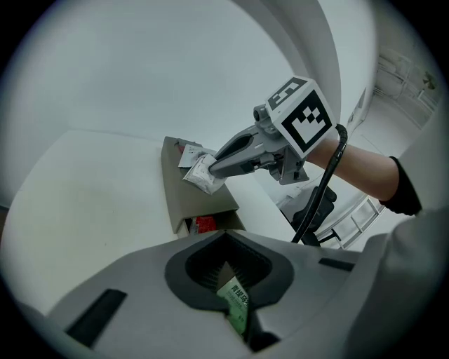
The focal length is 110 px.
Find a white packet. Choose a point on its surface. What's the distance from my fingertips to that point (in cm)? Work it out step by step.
Where the fingertips would meet: pixel (231, 228), depth ≈ 11.0 cm
White packet: pixel (198, 174), depth ≈ 18.4 cm
Ahead = object depth - fingertip depth = 18.4 - 11.0 = 7.4 cm
Right of the fingertips ≈ -5.3 cm
Down from the fingertips ≈ -6.1 cm
Distance = √(ahead² + right² + down²) = √(7.4² + (-5.3)² + (-6.1)²) = 11.0 cm
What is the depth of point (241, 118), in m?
0.425
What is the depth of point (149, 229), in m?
0.150
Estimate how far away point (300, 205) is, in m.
1.538
